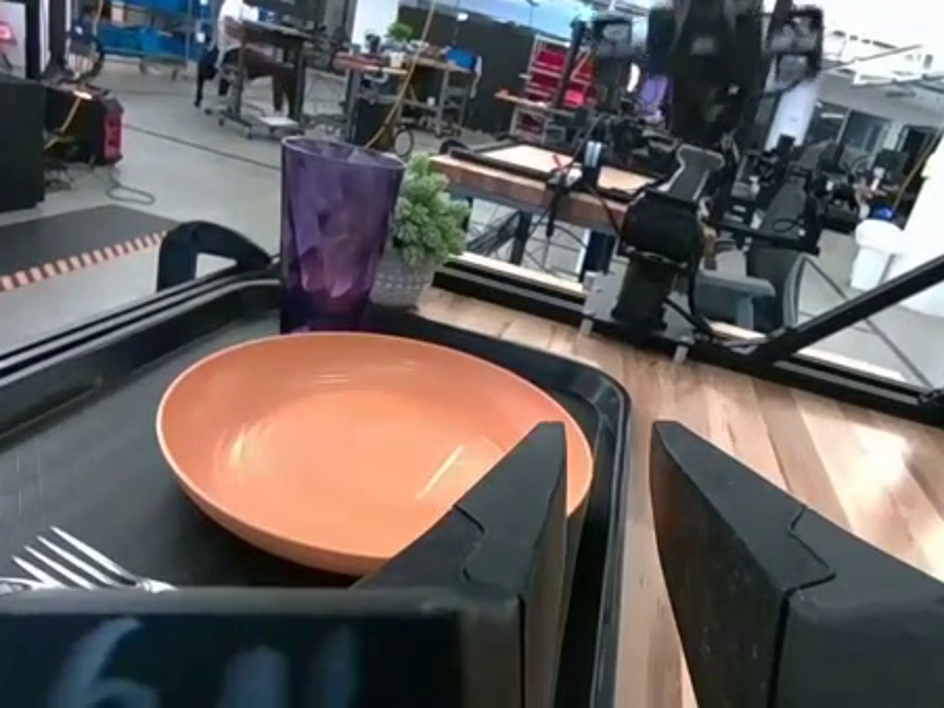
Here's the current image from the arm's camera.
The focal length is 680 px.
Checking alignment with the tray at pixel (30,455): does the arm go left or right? Left
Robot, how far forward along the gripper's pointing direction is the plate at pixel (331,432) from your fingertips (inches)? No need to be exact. 12 inches
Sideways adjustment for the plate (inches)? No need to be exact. Left by 6 inches
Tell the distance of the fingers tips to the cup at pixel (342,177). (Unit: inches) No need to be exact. 17 inches
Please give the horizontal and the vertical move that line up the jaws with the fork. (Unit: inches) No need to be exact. Left by 8 inches / down by 6 inches
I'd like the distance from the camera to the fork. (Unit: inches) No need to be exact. 12 inches
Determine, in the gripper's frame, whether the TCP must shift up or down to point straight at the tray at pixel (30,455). Down
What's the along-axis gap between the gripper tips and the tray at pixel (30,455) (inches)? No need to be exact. 8 inches
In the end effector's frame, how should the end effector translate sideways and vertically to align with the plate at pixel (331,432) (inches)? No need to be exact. Left by 6 inches / down by 6 inches
